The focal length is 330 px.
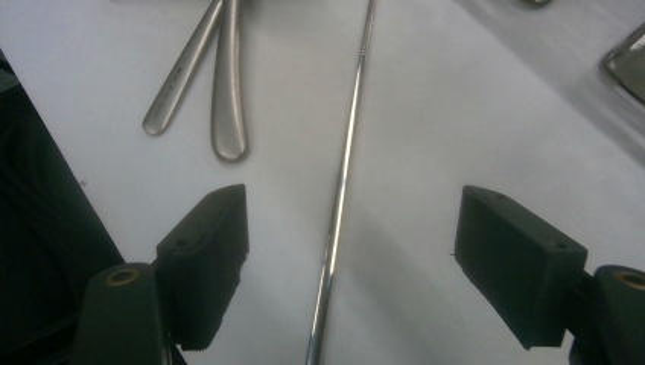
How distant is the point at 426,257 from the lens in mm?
147

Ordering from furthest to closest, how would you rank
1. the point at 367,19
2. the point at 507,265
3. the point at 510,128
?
the point at 367,19 → the point at 510,128 → the point at 507,265

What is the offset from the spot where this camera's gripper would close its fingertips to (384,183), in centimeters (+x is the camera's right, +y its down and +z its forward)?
(2.1, -0.6, 4.5)

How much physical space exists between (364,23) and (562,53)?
10.3 cm

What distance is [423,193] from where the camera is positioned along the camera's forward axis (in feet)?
0.508

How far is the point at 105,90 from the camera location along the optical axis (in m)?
0.181

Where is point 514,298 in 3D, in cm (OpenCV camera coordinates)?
(4.4, 2.7, 7.5)

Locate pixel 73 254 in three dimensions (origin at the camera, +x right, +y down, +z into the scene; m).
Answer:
(-0.149, 0.043, 0.197)

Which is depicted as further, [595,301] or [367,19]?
[367,19]

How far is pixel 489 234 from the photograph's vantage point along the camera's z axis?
8.4cm

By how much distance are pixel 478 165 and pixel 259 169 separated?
105 millimetres

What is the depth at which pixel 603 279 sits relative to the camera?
0.204ft

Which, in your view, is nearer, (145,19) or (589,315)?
(589,315)

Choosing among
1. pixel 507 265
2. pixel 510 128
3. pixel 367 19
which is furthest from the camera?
pixel 367 19

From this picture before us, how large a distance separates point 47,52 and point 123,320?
210 mm

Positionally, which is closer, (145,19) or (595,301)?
(595,301)

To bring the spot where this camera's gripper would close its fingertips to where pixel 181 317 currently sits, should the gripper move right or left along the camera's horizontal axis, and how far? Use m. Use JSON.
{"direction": "left", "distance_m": 0.038}

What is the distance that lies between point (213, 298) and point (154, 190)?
0.359ft

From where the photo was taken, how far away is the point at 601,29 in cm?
17.1

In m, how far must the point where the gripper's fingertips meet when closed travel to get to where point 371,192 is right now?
0.047

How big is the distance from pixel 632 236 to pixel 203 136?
204mm

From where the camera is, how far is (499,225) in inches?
3.14

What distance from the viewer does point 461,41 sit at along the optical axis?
17.4 centimetres

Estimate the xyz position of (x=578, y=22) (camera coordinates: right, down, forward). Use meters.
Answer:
(0.135, -0.085, 0.173)

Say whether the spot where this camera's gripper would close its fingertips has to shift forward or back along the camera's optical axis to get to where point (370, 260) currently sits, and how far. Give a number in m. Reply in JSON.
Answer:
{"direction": "forward", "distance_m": 0.036}

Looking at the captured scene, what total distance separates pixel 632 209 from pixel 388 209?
0.108m

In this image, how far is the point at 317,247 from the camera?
0.152 metres
